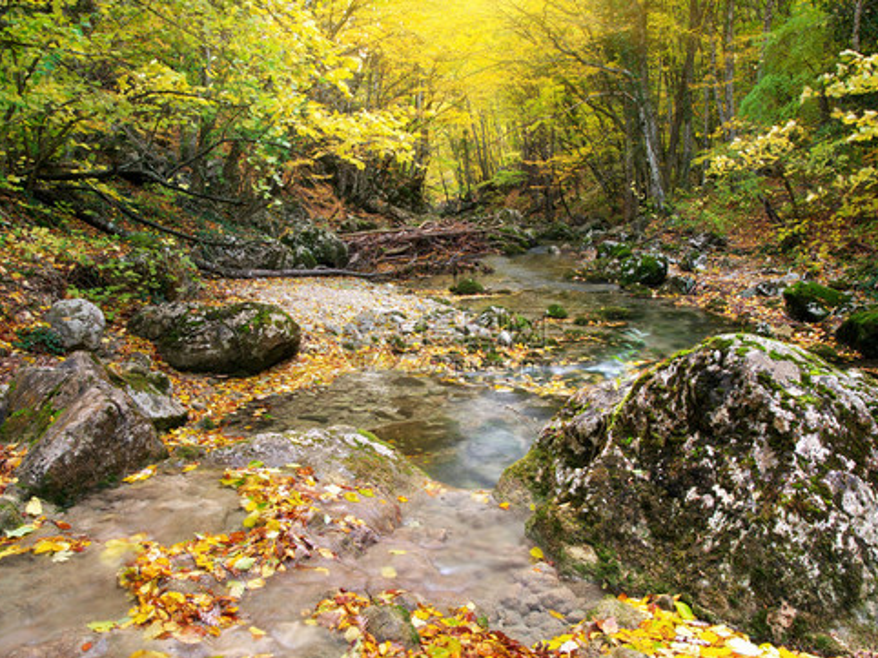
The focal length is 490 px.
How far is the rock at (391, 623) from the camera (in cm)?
230.7
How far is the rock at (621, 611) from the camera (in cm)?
256.8
